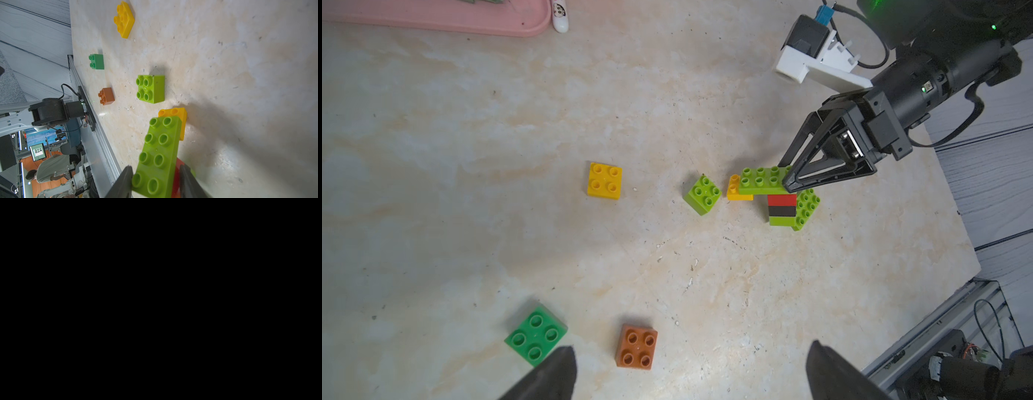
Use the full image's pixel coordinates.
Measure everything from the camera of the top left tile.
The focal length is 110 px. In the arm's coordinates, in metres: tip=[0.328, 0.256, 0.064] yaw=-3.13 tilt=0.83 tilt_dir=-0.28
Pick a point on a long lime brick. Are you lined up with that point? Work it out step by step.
Long lime brick: at (159, 154)
Going straight down, the gripper lands at: (157, 168)
Offset right in the picture ≈ 0.004 m
Offset up in the picture ≈ 0.017 m
Picture right, in the arm's axes = (cos(yaw), sin(yaw)) = (cos(-3.13), sin(-3.13)) = (-1.000, -0.012)
Picture up, in the arm's axes = (-sin(yaw), cos(yaw)) = (0.012, -1.000)
Move = offset right × picture right + offset up × picture up = 0.004 × (-1.000, -0.012) + 0.017 × (0.012, -1.000) = (-0.004, -0.017) m
New position = tip + move = (0.328, 0.256) + (-0.004, -0.017) = (0.324, 0.239) m
Length of the move = √((-0.004)² + (-0.017)²) = 0.017 m
Lined up (within 0.02 m)? 0.017 < 0.02, so yes
